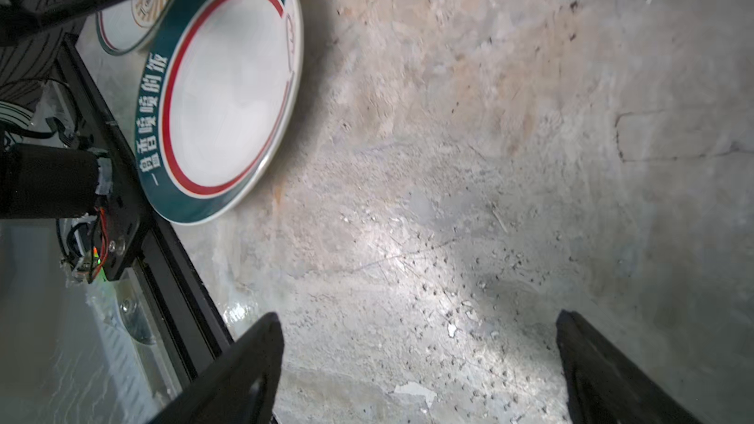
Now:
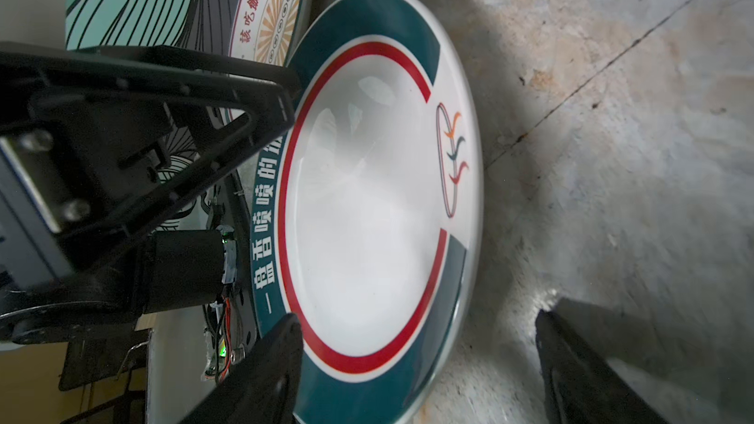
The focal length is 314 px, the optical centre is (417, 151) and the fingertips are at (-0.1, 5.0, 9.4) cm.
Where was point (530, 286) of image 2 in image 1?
[335, 111]
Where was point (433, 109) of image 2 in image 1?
[284, 18]
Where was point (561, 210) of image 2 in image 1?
[350, 72]
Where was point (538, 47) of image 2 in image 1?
out of view
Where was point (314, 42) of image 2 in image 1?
out of view
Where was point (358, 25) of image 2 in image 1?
out of view
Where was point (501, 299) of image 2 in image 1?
[322, 122]
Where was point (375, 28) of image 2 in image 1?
out of view
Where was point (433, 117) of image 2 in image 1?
[284, 23]
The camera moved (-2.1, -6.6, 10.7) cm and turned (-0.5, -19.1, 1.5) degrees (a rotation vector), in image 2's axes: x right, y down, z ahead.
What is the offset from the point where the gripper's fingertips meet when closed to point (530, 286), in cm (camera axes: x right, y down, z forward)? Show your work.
In image 1: (335, 111)
Lens distortion: small, but non-square pixels can throw off triangulation
Depth by eye ≈ 10.2 cm
Right of the camera ≈ 3.7 cm
Down from the camera ≈ 4.1 cm
Offset = (right, down, depth) − fingertips = (3.7, 4.1, 10.2) − (-0.1, 5.0, 9.4) = (3.8, -0.9, 0.8) cm
Between the fingers? maybe
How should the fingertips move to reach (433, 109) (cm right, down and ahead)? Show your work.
In image 1: (284, 18)
Lens distortion: small, but non-square pixels can throw off triangulation
Depth by eye ≈ 12.8 cm
Right of the camera = (x − centre x) × depth ÷ focal length = (433 − 417) × 12.8 ÷ 314 = 0.7 cm
Down from the camera = (y − centre y) × depth ÷ focal length = (109 − 151) × 12.8 ÷ 314 = -1.7 cm
Offset = (right, down, depth) − fingertips = (0.7, -1.7, 12.8) − (-0.1, 5.0, 9.4) = (0.8, -6.7, 3.4) cm
Between the fingers? no
